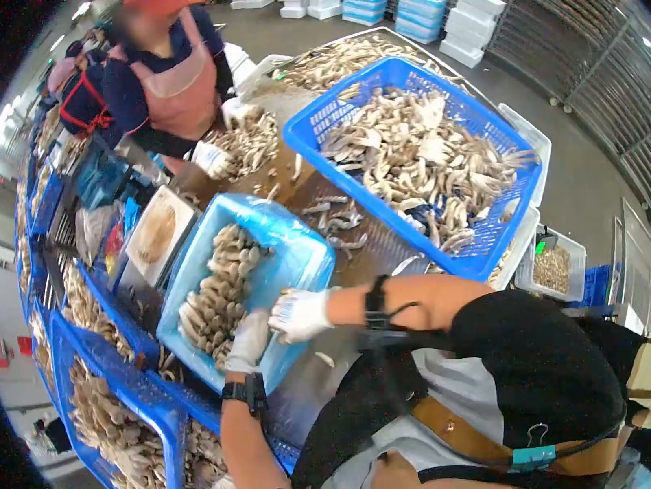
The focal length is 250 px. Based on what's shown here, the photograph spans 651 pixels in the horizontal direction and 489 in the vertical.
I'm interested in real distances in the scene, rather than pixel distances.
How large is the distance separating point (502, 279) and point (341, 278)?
0.759m

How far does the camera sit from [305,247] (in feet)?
1.655

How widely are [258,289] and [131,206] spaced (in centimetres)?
142.8

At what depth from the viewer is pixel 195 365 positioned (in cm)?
47.0

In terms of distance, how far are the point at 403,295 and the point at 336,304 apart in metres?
0.102

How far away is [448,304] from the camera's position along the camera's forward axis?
28.6cm

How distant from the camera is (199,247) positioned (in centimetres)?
54.8

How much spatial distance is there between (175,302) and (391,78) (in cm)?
93.9

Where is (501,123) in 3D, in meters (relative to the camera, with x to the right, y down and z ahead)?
(0.500, -0.362, 0.533)

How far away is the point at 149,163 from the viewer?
1.486 metres

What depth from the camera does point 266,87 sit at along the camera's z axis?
0.879m

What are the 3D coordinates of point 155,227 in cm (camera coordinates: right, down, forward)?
(-49.2, -5.2, 60.0)

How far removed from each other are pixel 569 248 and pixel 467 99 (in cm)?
158.7

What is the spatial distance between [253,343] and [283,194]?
1.405ft

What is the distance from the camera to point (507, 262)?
92.7cm

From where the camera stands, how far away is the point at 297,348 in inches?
19.69

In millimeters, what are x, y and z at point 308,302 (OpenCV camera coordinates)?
(-28, 90, 381)

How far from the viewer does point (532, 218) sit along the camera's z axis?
87.8 cm
